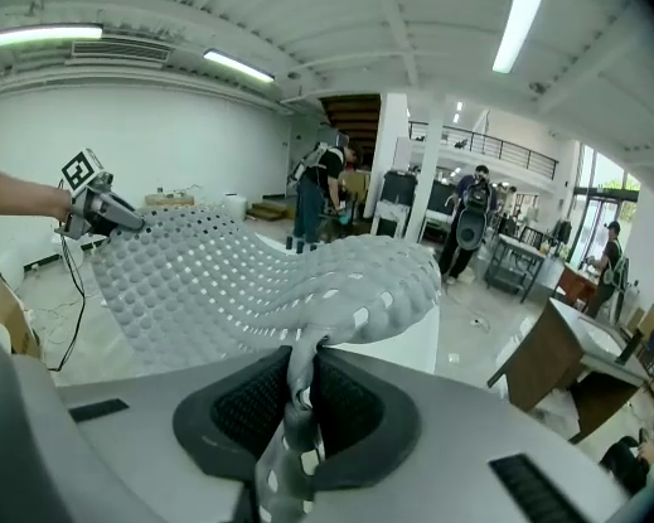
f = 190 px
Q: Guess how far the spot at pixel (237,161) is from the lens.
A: Around 337 cm.
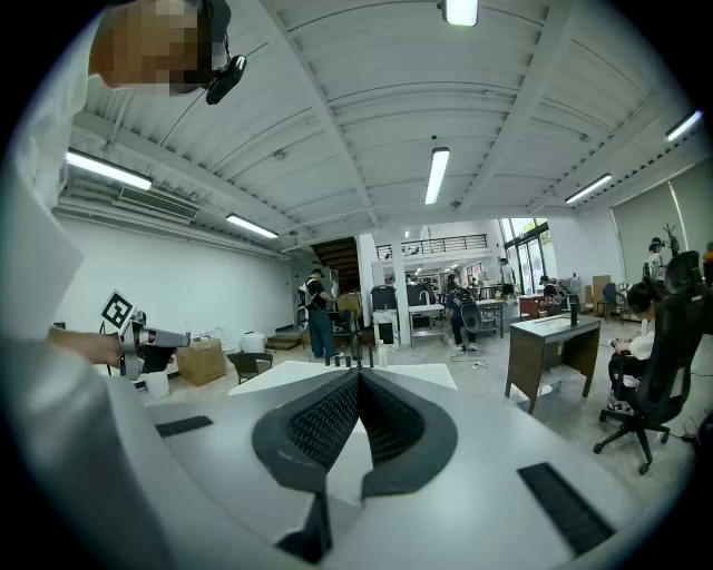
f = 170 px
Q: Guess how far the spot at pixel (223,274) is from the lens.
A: Around 299 cm.
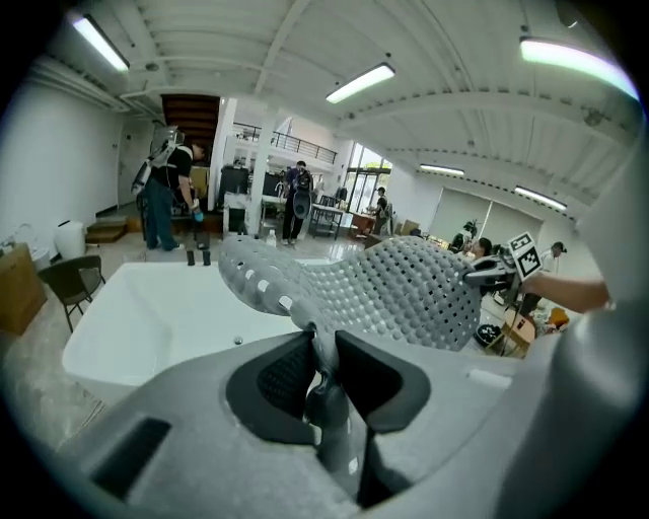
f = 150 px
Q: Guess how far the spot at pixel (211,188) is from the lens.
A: Around 241 cm.
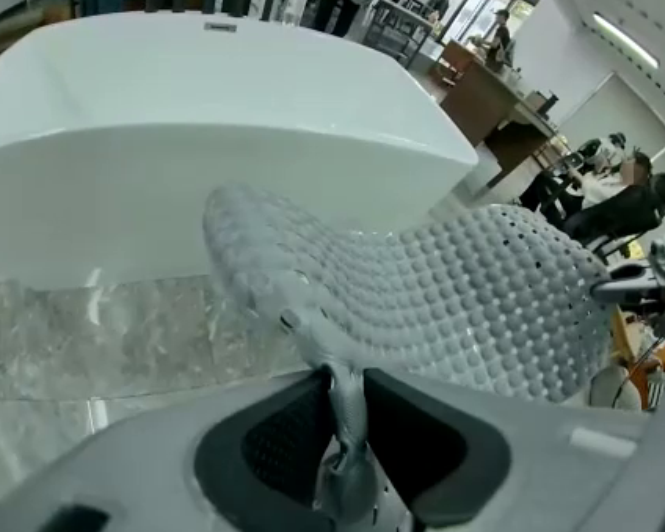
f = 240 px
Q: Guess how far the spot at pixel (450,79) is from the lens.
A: Around 293 cm.
